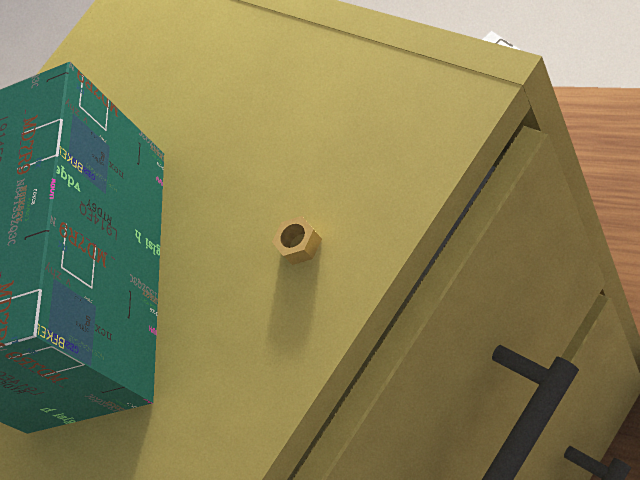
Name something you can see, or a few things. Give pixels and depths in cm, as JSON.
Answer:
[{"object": "nut", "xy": [290, 233], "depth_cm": 36.0}]

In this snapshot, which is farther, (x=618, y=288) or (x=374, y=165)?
(x=618, y=288)

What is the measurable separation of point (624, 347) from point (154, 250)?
30.0 cm

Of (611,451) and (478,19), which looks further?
(478,19)

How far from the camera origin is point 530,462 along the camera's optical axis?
0.485 metres

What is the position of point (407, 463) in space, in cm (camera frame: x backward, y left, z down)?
(-37.2, -3.7, 9.4)

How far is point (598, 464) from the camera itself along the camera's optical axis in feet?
1.677

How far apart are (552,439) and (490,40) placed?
0.854 ft

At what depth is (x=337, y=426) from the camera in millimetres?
334

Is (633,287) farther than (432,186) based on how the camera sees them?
Yes

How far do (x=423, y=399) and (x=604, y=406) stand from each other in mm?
231

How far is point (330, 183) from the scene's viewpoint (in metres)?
0.369

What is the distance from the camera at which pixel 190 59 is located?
1.459 ft

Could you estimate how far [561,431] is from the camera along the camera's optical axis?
50.4 centimetres

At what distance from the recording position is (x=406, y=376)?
1.127 ft

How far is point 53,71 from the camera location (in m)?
0.364

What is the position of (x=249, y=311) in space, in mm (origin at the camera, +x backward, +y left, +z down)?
(-355, 28, 29)

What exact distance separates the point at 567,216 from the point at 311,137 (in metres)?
0.121
